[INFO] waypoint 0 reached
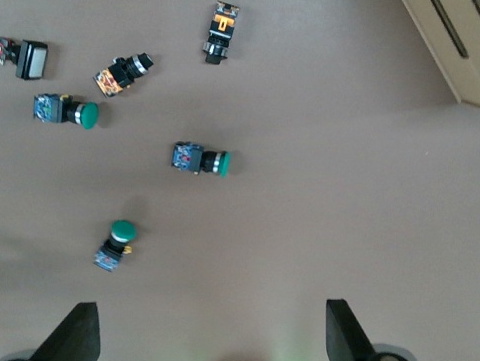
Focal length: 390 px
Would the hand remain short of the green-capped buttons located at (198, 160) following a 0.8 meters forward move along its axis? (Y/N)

N

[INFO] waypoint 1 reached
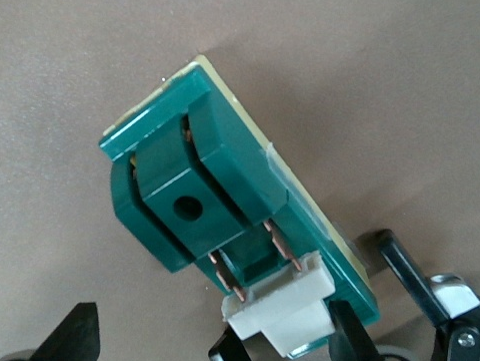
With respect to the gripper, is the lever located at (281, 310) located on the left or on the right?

right

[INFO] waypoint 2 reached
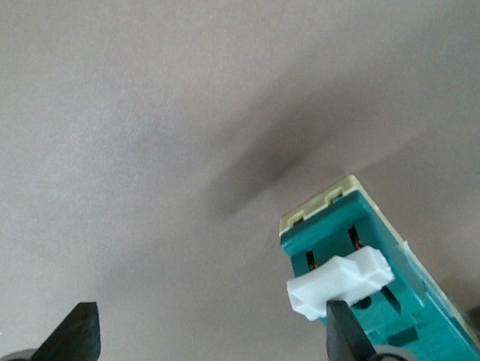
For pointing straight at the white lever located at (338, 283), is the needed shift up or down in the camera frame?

up

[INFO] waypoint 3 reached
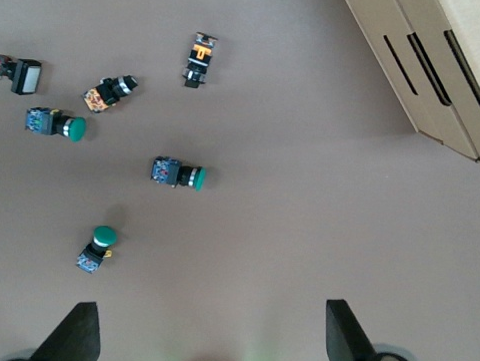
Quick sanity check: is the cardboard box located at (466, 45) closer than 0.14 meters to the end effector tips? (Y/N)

N

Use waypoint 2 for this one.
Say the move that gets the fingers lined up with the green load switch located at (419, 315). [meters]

0.092 meters to the right, 0.007 meters down

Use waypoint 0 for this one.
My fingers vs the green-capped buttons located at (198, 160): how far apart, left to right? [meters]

0.041 meters to the left

